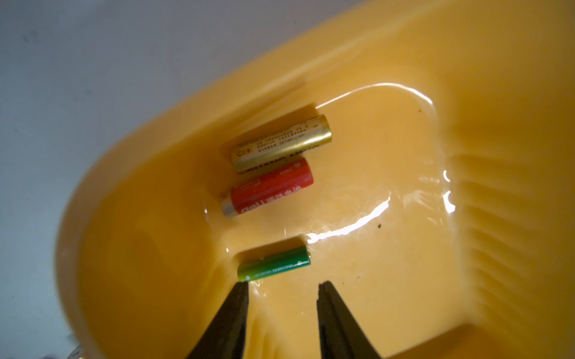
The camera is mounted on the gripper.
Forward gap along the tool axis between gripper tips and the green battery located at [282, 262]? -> 0.024 meters
